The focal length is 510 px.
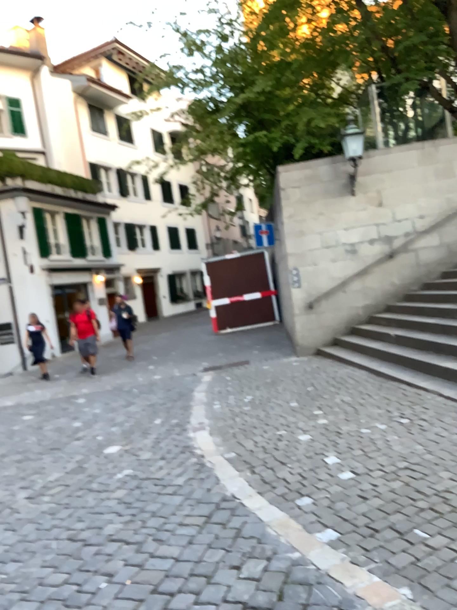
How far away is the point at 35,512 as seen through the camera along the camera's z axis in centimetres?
374

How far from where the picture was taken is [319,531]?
286 cm

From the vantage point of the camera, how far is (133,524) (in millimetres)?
3307

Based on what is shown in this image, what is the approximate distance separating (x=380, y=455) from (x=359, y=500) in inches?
29.1

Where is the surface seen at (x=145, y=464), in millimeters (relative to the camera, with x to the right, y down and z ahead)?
(-723, 1460, 4508)

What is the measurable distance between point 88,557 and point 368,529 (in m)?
1.60

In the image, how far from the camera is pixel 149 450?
193 inches

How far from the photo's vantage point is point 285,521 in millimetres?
3039

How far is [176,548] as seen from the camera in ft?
9.54

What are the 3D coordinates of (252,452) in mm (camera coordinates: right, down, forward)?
(213, 1318, 4383)

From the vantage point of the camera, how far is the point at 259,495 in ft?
11.4

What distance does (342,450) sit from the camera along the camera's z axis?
4035mm

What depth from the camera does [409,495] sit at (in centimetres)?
310

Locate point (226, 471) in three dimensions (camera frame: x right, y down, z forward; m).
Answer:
(-0.01, 1.37, 4.05)
